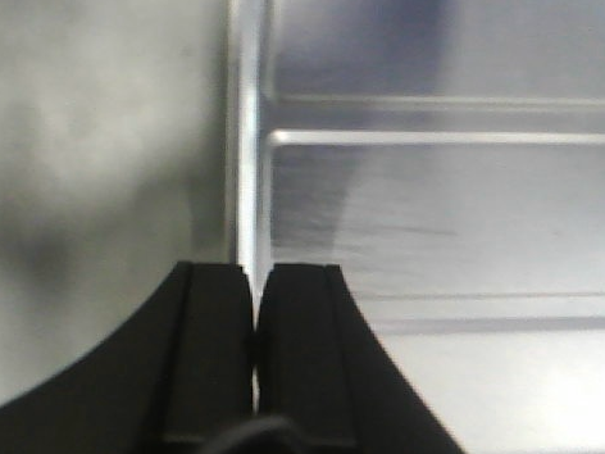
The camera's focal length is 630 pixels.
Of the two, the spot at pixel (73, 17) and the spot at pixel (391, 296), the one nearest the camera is the spot at pixel (73, 17).
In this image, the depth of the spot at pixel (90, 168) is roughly 6 inches.
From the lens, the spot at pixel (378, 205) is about 6 inches away.
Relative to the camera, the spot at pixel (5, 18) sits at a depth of 5 inches.
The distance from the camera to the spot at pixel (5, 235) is 6 inches.
